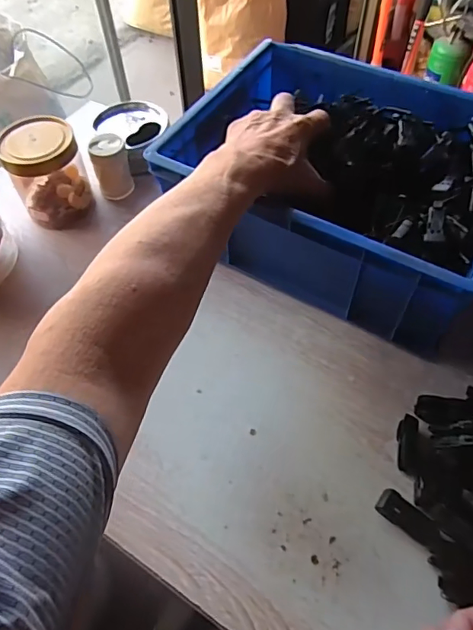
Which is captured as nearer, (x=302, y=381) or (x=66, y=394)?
(x=66, y=394)

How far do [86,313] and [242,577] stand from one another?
0.254 meters

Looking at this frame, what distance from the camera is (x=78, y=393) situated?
250 mm

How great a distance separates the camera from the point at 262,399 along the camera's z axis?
473 millimetres

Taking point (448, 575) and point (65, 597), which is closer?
point (65, 597)

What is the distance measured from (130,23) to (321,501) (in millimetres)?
2517

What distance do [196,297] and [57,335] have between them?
0.115 m

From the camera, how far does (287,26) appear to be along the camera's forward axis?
1839 mm

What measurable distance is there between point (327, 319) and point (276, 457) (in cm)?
15.5

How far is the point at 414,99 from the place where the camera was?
52.5 cm

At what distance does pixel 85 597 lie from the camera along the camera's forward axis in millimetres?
999

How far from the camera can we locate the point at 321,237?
429 millimetres

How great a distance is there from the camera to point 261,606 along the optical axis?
1.252 feet

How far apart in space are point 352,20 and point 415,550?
224.9 centimetres

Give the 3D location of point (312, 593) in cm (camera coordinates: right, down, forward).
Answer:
(5.8, 21.4, 38.6)

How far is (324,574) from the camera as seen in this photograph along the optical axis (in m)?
0.392

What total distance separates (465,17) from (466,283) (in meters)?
1.440

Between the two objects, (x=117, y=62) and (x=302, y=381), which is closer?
(x=302, y=381)

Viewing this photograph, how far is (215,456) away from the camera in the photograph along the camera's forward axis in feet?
1.455

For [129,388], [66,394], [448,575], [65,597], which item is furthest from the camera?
[448,575]

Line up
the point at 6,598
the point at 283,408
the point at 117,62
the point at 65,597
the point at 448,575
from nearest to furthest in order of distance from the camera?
the point at 6,598
the point at 65,597
the point at 448,575
the point at 283,408
the point at 117,62

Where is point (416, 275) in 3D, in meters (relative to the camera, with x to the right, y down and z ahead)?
(0.149, -0.033, 0.402)

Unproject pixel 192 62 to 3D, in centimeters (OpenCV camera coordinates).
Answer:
(-9.9, -56.5, 104.9)
